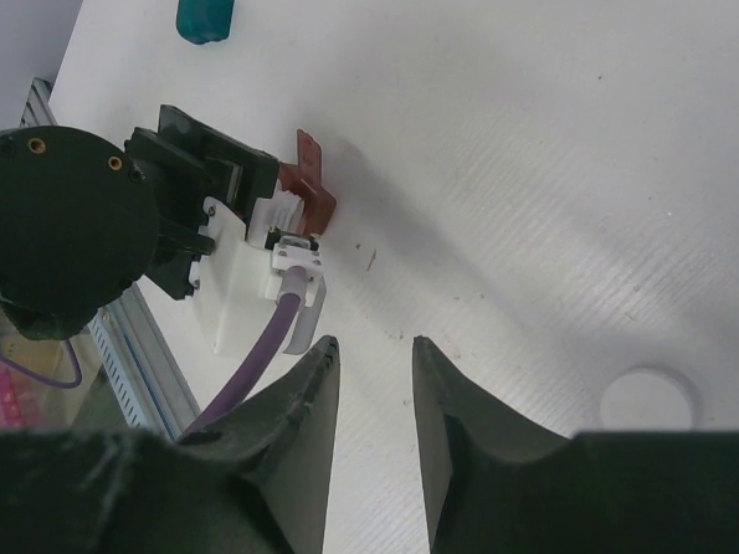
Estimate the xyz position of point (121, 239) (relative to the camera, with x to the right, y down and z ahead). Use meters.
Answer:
(-0.080, -0.012, 0.157)

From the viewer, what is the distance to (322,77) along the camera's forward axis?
376 mm

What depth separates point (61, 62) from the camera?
2.521ft

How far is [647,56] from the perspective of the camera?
0.780 ft

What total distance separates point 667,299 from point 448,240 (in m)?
0.12

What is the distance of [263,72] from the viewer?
41.9 cm

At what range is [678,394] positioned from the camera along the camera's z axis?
0.22m

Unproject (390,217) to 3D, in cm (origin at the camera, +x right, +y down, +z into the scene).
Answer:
(1.5, -4.0, 33.0)

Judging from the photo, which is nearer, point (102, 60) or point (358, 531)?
point (358, 531)

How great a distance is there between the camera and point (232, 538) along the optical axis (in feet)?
0.17

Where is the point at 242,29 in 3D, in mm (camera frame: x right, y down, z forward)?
(-114, -223, 441)

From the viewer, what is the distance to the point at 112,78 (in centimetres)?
59.8

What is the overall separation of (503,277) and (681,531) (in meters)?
0.26

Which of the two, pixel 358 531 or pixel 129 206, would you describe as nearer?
pixel 129 206

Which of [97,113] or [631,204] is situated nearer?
[631,204]

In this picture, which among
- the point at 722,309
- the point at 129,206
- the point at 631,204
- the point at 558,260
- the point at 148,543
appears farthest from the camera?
the point at 558,260

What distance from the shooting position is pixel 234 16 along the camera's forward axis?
45.0 cm

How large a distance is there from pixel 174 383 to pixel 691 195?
0.46 m

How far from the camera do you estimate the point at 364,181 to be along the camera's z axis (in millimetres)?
345

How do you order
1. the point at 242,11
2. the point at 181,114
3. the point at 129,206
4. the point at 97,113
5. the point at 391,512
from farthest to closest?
the point at 97,113 > the point at 242,11 > the point at 391,512 > the point at 181,114 > the point at 129,206

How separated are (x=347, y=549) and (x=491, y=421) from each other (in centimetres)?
31.0

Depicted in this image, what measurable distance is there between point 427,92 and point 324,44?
0.11m

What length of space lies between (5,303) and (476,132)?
0.812 feet
